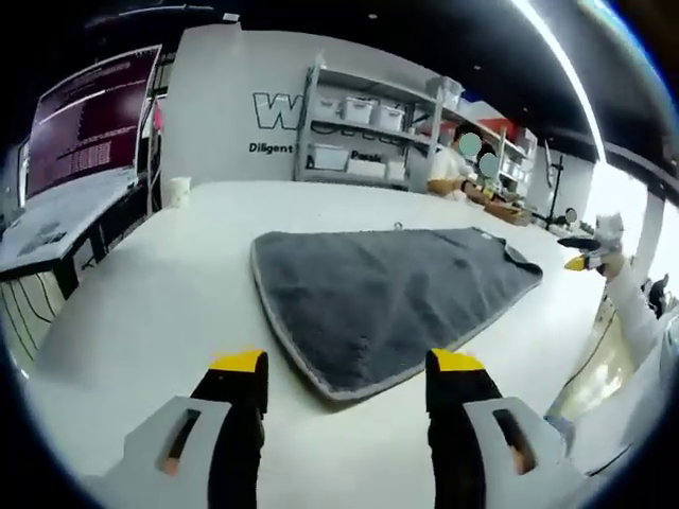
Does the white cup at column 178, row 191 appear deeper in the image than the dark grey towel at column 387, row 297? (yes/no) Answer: Yes.
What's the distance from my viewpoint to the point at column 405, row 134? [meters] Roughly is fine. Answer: Depth: 2.16 meters.
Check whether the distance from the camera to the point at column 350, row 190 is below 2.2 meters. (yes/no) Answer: Yes.
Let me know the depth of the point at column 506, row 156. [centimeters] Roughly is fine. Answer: 355 centimeters, roughly.
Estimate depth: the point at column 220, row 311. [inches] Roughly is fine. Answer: Approximately 9 inches.
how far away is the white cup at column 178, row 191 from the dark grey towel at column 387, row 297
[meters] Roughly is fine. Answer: Estimated: 0.64 meters.
